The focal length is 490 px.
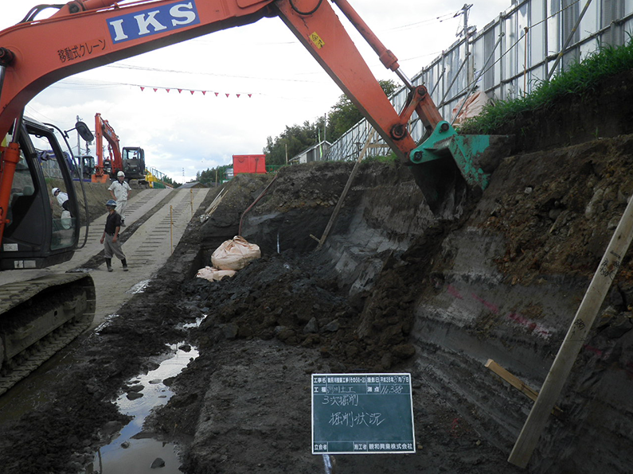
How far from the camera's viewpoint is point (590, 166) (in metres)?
3.91

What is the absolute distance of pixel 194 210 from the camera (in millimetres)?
19364

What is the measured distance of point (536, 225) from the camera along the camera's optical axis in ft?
13.4

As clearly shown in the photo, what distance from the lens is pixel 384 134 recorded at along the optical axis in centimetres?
583

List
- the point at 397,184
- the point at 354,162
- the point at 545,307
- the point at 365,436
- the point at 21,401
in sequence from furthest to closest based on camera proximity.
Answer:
the point at 354,162
the point at 397,184
the point at 21,401
the point at 545,307
the point at 365,436

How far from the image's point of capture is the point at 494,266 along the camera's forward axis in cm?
414

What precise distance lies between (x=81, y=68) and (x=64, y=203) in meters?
1.74

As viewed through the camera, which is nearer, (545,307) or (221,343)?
(545,307)

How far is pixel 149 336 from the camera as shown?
20.8 ft

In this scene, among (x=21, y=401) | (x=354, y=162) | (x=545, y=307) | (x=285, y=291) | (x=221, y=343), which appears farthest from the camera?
(x=354, y=162)

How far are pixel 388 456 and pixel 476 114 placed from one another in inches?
320

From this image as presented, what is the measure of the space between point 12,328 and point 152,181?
142 ft

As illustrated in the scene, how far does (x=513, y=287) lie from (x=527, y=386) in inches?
46.7

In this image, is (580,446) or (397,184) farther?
(397,184)

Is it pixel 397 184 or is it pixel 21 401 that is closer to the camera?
pixel 21 401

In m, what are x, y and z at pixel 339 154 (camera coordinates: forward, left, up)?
(25.41, -1.21, 4.29)

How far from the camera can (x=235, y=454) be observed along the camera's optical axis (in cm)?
309

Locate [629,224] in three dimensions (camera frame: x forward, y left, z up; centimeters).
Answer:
(227, -146, 6)

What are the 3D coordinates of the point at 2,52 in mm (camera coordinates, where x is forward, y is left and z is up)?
(4847, 3116, 1831)

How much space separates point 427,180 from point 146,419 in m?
4.22

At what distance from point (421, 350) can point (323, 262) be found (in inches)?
239

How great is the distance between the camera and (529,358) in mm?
3108

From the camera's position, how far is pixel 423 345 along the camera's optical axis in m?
4.34
